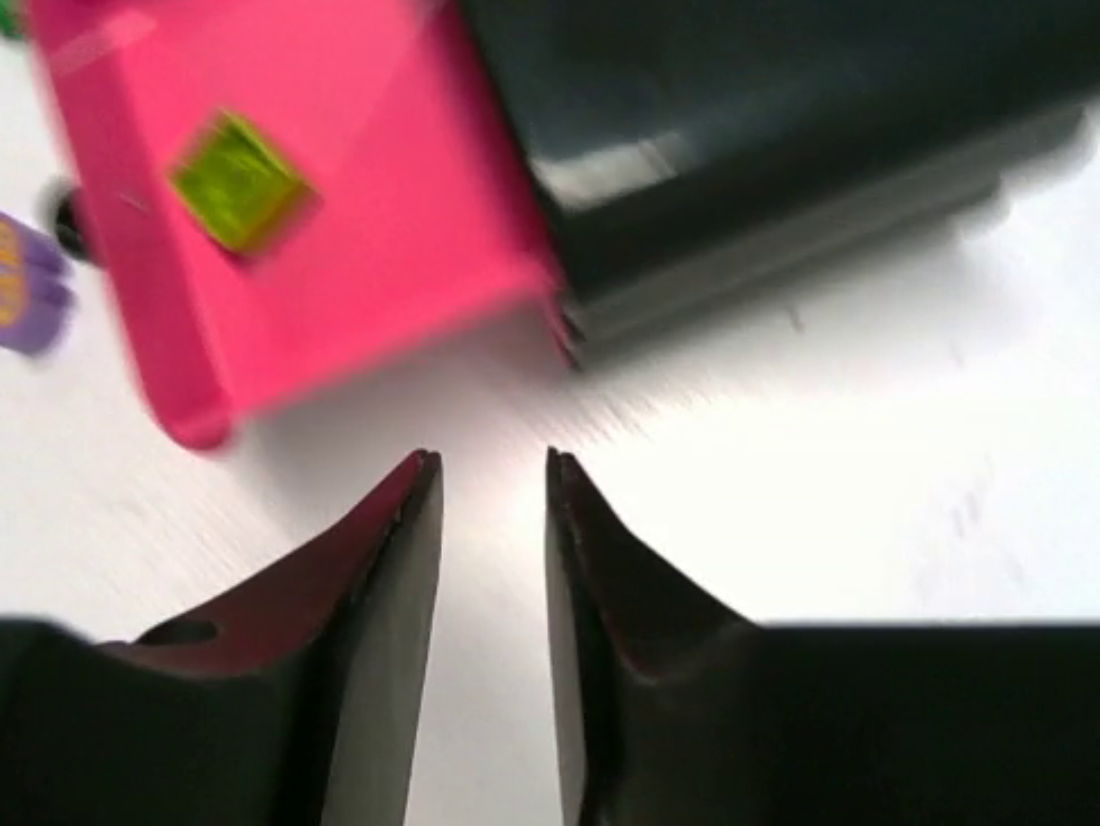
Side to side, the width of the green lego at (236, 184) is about 1.4 inches.
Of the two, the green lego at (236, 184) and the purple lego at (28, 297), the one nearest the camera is the green lego.
